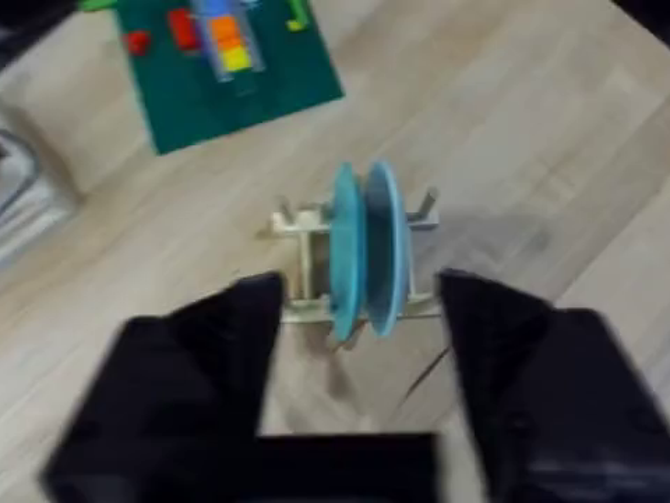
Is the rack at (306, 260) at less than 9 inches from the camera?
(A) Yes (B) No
(B)
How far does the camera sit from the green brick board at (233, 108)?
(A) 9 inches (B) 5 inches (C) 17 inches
(C)
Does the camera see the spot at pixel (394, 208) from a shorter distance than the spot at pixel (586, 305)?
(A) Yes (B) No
(A)
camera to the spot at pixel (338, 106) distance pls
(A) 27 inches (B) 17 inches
(B)
